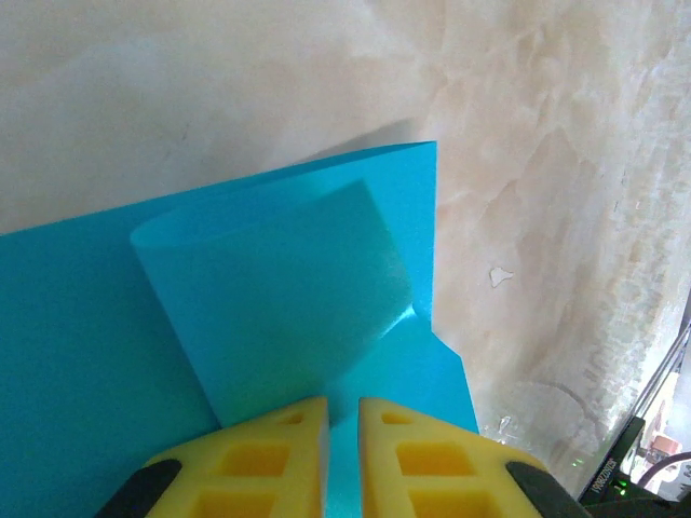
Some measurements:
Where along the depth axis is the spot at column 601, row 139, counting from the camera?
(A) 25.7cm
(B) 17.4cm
(B) 17.4cm
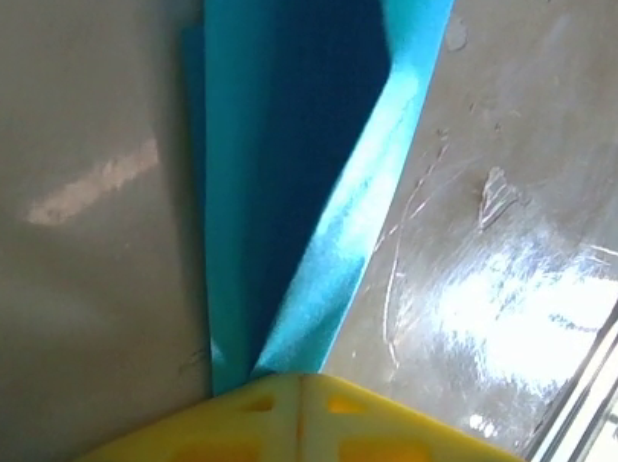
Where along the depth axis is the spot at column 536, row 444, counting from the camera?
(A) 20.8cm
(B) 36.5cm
(A) 20.8cm
